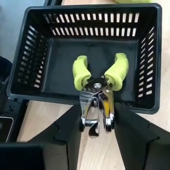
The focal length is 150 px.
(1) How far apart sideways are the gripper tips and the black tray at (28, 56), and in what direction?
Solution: Left by 8.1 cm.
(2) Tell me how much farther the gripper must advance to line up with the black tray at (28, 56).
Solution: 9.5 cm.
